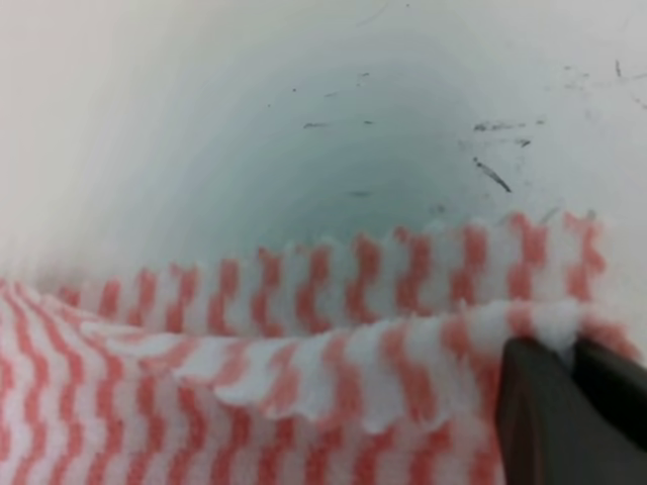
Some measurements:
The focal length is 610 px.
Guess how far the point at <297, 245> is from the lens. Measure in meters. Roughly 0.182 meters.
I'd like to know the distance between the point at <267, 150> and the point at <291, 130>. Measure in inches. Best guess: 0.4 inches.
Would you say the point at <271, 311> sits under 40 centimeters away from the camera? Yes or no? yes
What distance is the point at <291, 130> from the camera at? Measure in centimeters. Maybe 19.3 centimeters.
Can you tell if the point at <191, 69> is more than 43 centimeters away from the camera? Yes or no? no
